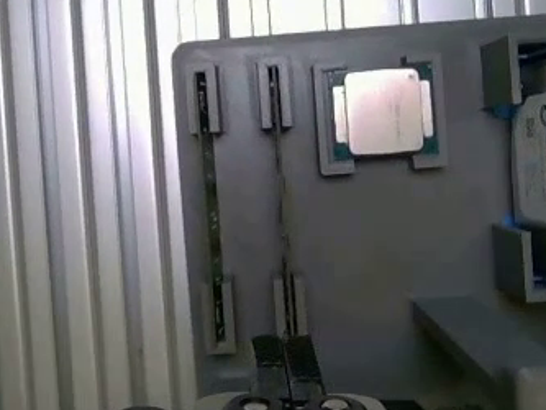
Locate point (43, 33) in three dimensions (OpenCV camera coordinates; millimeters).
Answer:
(-125, -93, 340)

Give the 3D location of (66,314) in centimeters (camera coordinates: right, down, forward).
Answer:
(-11.2, 5.9, 34.7)

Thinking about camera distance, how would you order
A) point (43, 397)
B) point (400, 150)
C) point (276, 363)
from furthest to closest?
point (43, 397) → point (400, 150) → point (276, 363)

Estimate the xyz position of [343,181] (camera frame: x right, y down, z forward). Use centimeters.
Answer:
(3.6, -1.3, 33.9)

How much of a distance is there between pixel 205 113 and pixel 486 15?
6.26 inches

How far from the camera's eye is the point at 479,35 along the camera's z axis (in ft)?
1.105

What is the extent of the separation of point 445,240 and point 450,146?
0.160ft

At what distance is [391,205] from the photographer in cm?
34.1

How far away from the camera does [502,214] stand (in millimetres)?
345

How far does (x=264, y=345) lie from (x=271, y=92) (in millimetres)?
188

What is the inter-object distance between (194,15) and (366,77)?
0.320 feet

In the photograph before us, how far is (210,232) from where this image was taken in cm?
33.7

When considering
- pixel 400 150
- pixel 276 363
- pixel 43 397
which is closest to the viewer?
pixel 276 363

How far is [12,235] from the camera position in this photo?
0.344 metres

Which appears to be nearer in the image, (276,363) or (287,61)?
(276,363)

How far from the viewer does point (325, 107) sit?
1.078 feet

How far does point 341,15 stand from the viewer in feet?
1.122

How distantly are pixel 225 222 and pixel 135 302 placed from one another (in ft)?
0.218

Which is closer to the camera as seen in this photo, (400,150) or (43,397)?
(400,150)

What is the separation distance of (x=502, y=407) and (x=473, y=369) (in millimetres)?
30

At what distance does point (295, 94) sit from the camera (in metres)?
0.334

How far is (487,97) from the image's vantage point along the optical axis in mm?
332

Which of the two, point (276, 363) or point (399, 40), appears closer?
point (276, 363)
